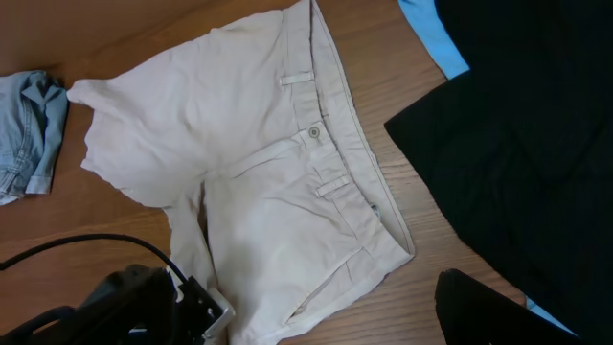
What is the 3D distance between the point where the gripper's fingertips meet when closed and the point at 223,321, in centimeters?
32.6

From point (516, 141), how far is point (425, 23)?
208 millimetres

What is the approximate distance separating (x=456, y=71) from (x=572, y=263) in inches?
10.41

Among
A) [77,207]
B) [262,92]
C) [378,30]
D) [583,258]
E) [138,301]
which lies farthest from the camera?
[77,207]

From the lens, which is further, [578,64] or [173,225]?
[173,225]

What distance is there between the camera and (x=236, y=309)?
45.8 centimetres

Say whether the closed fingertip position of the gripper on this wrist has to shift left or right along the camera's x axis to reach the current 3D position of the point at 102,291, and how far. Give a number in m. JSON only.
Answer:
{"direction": "left", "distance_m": 0.166}

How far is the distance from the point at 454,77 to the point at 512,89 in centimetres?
7.2

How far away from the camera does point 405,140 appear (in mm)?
430

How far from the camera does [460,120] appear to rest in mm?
400

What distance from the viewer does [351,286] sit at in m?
0.42

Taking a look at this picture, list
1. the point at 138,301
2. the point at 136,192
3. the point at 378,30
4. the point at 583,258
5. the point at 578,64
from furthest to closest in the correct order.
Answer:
the point at 136,192, the point at 378,30, the point at 578,64, the point at 583,258, the point at 138,301

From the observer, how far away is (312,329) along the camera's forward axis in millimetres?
437

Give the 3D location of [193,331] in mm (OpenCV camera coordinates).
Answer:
(-127, 185, 356)

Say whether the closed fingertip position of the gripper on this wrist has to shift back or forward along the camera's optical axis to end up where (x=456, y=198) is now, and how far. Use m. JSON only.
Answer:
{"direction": "forward", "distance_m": 0.300}

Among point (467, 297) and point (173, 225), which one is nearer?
point (467, 297)

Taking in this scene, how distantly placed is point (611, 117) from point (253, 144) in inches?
17.97

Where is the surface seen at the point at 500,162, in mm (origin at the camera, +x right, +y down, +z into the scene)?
(239, -11, 374)

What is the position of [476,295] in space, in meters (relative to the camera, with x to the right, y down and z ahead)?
(0.042, 0.030, 0.074)

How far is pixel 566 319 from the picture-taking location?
33.4 centimetres

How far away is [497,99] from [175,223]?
513mm

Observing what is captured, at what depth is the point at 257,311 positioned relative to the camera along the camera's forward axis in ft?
1.46

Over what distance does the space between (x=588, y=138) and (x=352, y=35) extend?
1.079ft

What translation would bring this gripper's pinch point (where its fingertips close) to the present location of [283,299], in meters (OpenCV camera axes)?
(-0.029, 0.146, 0.342)

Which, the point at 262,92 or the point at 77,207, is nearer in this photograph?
the point at 262,92

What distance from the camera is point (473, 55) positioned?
0.41m

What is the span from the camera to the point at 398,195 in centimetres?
42.8
